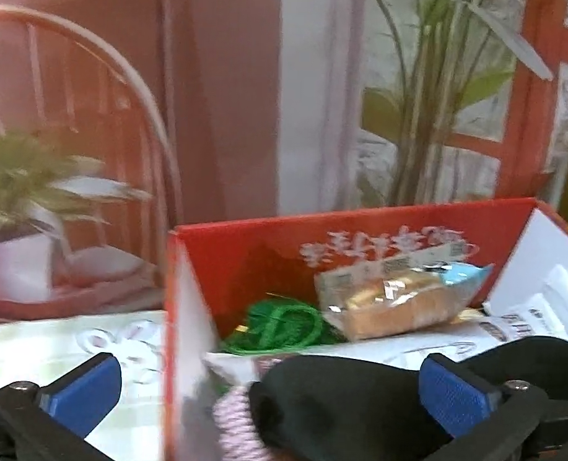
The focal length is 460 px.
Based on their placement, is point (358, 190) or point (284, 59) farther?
point (358, 190)

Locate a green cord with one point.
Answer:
[282,324]

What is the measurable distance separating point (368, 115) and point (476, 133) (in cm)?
14.3

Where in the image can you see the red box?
(184, 324)

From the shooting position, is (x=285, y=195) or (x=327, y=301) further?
(x=285, y=195)

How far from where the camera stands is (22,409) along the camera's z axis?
77mm

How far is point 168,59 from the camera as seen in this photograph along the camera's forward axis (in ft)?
1.31

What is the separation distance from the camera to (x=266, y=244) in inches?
13.36

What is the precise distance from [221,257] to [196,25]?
8.56 inches

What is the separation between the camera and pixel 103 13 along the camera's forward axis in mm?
363

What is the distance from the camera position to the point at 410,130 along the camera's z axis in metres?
0.51

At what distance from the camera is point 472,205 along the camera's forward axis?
35.1 centimetres

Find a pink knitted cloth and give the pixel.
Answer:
(246, 442)

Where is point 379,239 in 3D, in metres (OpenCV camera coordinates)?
(0.074, 0.007, 0.352)

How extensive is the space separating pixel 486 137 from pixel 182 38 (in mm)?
368

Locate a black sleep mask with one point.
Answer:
[357, 404]

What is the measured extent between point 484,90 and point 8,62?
0.51 metres

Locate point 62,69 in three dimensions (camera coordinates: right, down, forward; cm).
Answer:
(-20.8, -15.4, 38.1)

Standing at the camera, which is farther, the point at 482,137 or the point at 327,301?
the point at 482,137

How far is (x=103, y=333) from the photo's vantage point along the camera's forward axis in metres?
0.42

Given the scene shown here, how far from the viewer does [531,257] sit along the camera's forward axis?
1.168 feet
